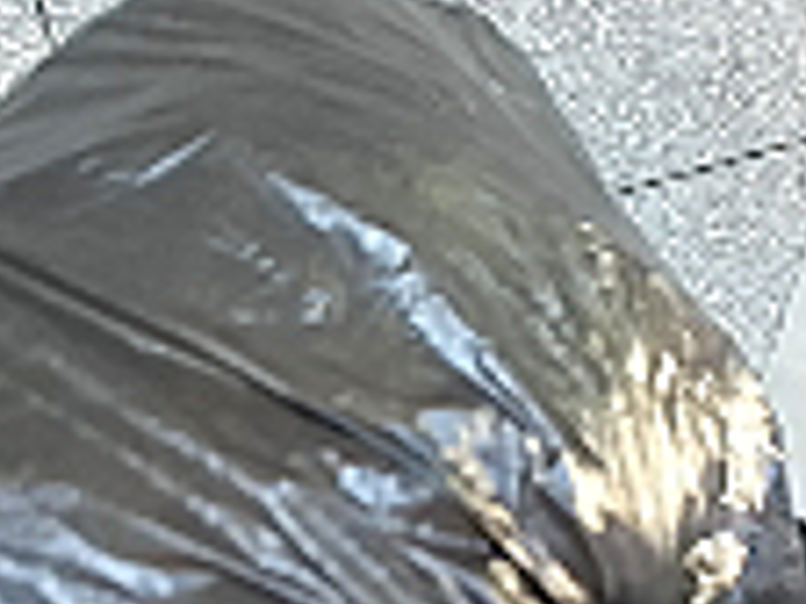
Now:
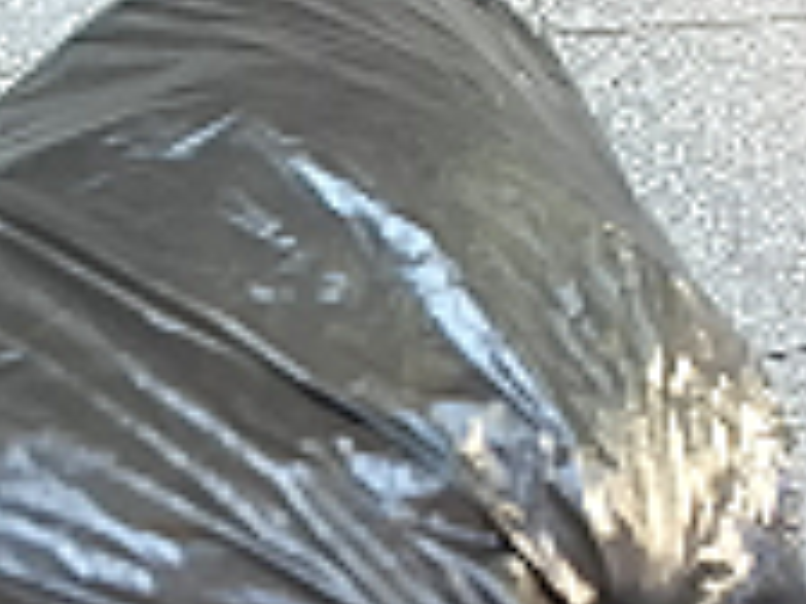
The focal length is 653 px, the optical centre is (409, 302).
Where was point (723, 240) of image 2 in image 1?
[635, 57]
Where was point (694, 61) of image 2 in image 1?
out of view
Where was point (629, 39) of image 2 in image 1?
out of view
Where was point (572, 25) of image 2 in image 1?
out of view
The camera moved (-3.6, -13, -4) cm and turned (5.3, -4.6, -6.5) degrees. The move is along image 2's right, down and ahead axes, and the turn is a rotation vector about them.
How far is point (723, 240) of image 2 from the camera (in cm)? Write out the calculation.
In image 1: (635, 57)
Lens distortion: small
Corrected for the turn = (635, 57) rotated by (-5.3, 4.6, 6.5) degrees = (711, 147)
Shift in y = 147 - 240 = -93 px
Pixels from centre = 147 - 302 = -155 px
Depth = (focal length * move down - pixels from centre * move ahead) / shift = (653 * (-13) - (-155) * (-4)) / (-93) = (-8489 - 620) / (-93) = -9109 / (-93) = 97.9 cm
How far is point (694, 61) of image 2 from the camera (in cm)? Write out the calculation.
In image 1: out of view, so can't triangulate
Depth ≈ 101.3 cm
